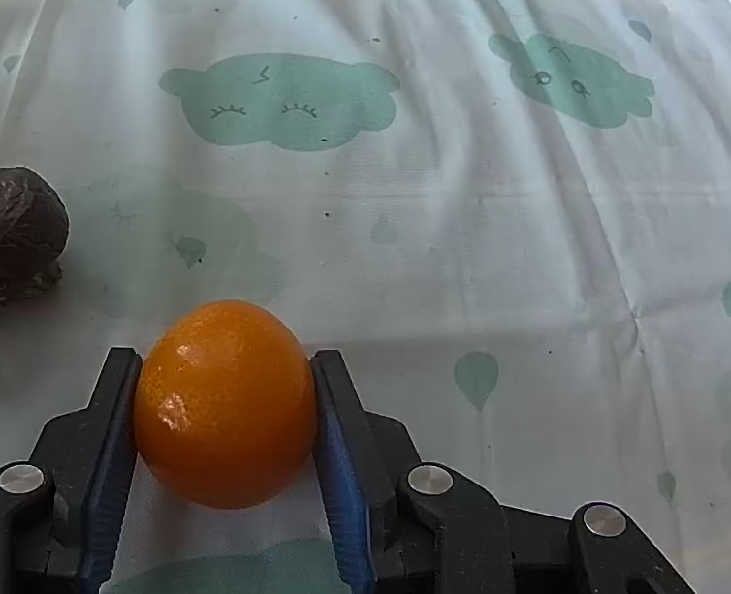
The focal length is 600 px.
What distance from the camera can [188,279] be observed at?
0.141 metres

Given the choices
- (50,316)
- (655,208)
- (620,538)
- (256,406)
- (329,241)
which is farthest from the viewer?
(655,208)

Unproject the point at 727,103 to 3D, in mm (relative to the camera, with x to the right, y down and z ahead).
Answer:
(157, -71, 208)

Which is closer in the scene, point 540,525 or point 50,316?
point 540,525

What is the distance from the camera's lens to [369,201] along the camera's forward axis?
0.522 feet

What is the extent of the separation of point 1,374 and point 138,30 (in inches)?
5.04

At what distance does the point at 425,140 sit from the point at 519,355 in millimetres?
69

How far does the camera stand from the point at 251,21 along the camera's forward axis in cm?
18.8

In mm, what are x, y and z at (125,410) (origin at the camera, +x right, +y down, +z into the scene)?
(-40, 20, 95)

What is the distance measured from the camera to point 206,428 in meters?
0.097

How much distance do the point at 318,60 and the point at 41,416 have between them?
136 millimetres

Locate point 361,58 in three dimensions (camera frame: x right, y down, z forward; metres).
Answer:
(0.001, -0.077, 0.186)

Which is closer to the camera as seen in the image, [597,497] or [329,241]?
[597,497]

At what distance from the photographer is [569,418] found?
0.454ft

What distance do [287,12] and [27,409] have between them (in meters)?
0.157

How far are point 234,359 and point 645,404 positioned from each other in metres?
0.106

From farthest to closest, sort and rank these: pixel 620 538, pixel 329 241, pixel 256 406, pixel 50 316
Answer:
pixel 329 241 → pixel 50 316 → pixel 256 406 → pixel 620 538

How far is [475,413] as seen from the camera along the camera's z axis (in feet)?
0.447

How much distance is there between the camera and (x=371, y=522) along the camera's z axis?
0.076 m

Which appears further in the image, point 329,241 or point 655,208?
point 655,208

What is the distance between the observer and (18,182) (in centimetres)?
11.5

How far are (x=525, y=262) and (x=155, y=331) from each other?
97 mm

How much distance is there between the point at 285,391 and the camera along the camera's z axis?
0.343 ft
